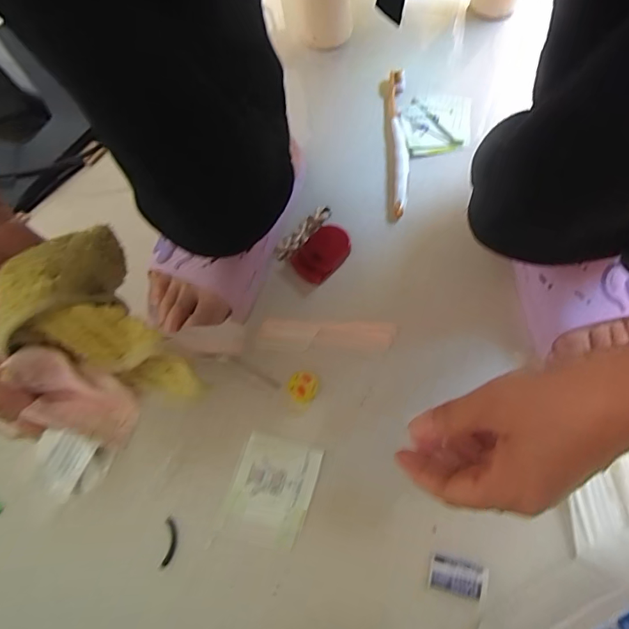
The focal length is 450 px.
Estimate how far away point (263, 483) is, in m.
0.333
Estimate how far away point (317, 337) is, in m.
0.381
